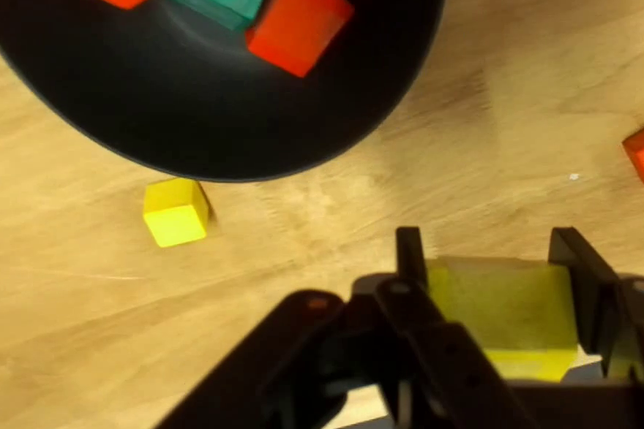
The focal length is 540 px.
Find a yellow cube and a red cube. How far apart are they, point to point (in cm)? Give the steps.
Yellow cube: pixel (176, 208), depth: about 28.3 cm
Red cube: pixel (306, 12), depth: about 22.0 cm
Gap in the image plane: about 11.2 cm
Depth gap = 28.3 - 22.0 = 6.3 cm
Straight-line distance = sqrt(gap in the image plane^2 + depth gap^2) = sqrt(11.2^2 + 6.3^2) = 12.9 cm
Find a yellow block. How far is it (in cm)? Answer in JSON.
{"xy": [504, 296], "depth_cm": 14.8}
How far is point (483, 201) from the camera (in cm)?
31.0
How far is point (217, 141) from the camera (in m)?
0.24
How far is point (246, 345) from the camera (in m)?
0.10
